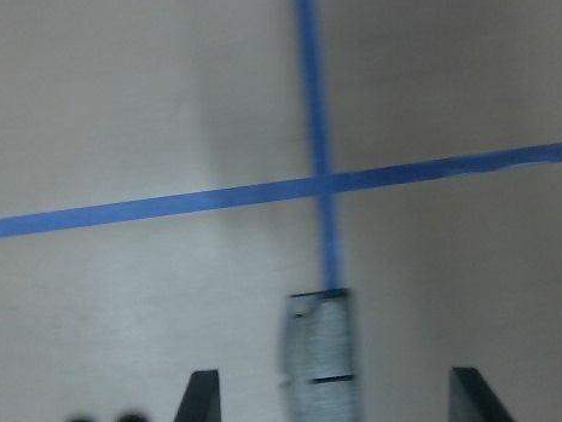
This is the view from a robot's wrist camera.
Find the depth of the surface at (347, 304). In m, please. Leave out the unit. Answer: 0.292
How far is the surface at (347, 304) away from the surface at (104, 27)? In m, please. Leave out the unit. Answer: 0.181
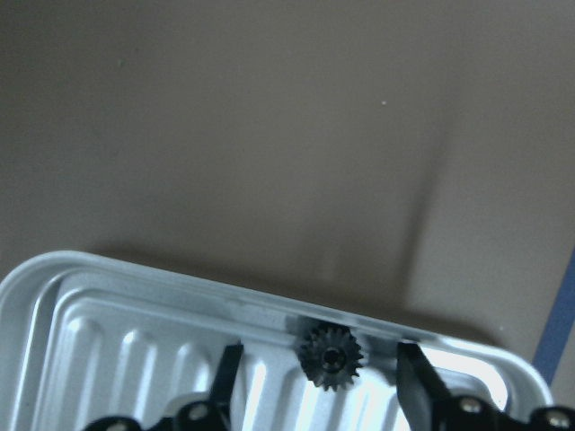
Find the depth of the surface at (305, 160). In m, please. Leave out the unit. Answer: 0.151
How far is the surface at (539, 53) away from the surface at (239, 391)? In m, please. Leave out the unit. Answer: 0.158
